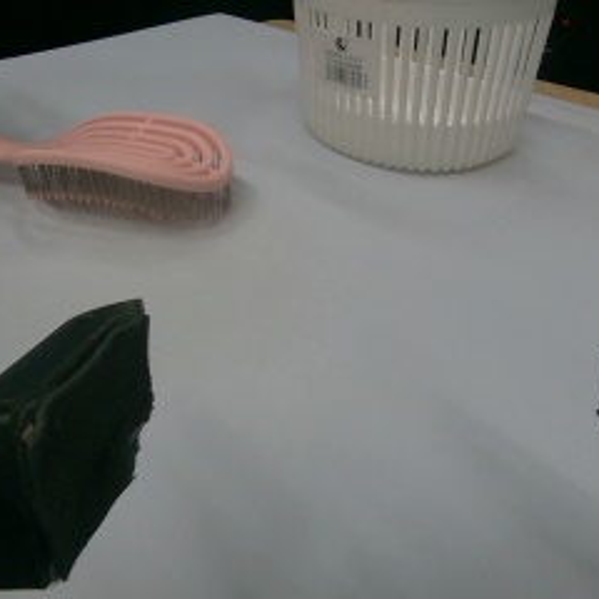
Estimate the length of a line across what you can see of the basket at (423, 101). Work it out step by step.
Physical size ≈ 13.7 cm
Edges: (303, 86), (532, 86)
Apparent size = 532 - 303 = 229 px
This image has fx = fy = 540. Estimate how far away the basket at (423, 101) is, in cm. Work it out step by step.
Depth = focal length × physical size / apparent size = 540 × 13.7 / 229 = 32.3 cm
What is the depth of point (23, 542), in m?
0.06
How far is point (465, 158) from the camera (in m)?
0.32
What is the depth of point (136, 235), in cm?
28.0
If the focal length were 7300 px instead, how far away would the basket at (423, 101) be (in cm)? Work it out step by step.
Depth = focal length × physical size / apparent size = 7300 × 13.7 / 229 = 436.7 cm
